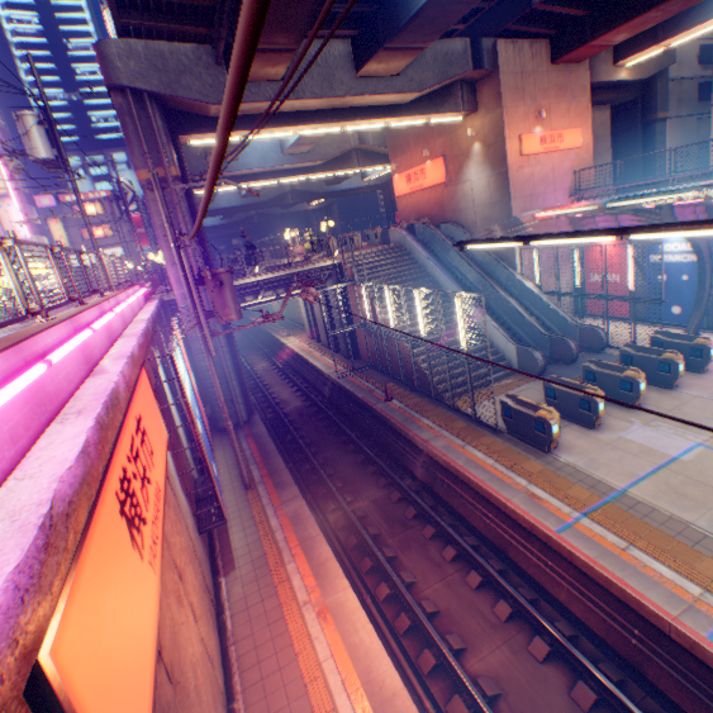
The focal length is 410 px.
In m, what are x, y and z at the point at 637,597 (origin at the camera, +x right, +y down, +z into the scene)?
(5.30, 4.51, 7.71)

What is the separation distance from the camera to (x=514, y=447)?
12957mm

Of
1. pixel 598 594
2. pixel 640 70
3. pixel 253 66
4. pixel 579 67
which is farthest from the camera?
pixel 640 70

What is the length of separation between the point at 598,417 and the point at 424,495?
613cm

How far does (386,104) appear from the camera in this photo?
1911cm

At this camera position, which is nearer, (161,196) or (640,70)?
(161,196)

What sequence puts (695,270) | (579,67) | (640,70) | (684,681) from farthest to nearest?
(640,70) > (579,67) > (695,270) > (684,681)

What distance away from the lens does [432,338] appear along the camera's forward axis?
1910 cm

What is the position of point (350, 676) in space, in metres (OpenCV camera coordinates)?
(-0.10, 5.68, 7.49)

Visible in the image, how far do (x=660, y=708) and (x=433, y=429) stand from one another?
8924mm

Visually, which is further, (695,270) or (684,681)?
(695,270)

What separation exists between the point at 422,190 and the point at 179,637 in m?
27.8

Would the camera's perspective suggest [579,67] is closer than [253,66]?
No

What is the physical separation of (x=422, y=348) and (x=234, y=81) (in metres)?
18.0

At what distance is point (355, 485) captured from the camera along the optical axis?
586 inches

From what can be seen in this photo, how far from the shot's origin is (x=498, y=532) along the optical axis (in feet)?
36.5

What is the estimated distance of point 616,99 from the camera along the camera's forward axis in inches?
984

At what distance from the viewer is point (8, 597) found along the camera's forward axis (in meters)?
1.86

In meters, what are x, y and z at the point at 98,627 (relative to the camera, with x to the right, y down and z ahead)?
(-1.69, 1.77, 2.79)

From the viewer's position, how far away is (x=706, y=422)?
1215 centimetres

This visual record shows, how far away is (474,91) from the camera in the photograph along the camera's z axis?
20977 millimetres

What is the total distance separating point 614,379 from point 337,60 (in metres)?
16.8

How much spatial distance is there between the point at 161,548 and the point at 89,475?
7.71 feet
